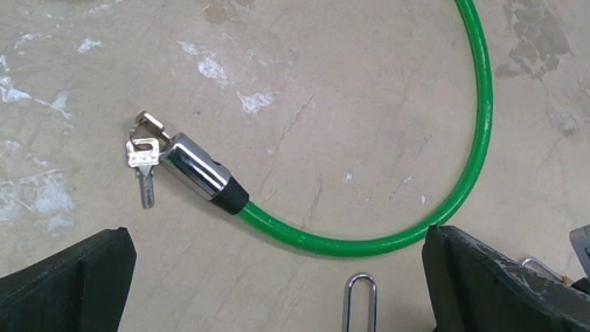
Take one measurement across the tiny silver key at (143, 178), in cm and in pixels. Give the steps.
Physical size ≈ 4.1 cm
Opposite edges: (143, 138), (143, 207)
Apparent size = 207 - 138 = 69 px
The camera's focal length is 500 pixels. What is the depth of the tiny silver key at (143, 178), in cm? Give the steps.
Distance = focal length × physical size / apparent size = 500 × 4.1 / 69 = 29.7 cm
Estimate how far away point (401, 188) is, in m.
0.386
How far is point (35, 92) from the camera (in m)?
0.274
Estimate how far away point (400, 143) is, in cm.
38.9
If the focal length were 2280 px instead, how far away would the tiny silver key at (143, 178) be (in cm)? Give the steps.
Distance = focal length × physical size / apparent size = 2280 × 4.1 / 69 = 135.5 cm
